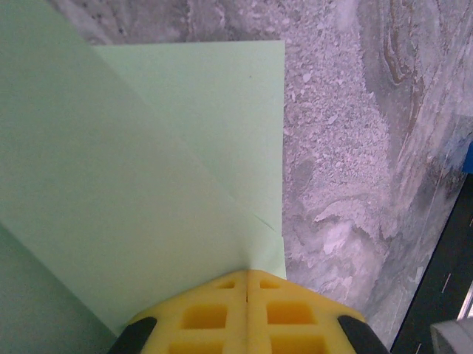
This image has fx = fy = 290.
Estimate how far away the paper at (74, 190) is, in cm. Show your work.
Actual size ≈ 3.7 cm
Edges: (16, 236), (179, 110)
Size in the image = √((179 - 16)² + (236 - 110)²) = 206 px
Depth = focal length × actual size / size in the image = 290 × 3.7 / 206 = 5.2 cm
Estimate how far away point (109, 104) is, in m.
0.05
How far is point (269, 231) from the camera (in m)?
0.09
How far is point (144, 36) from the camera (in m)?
0.05
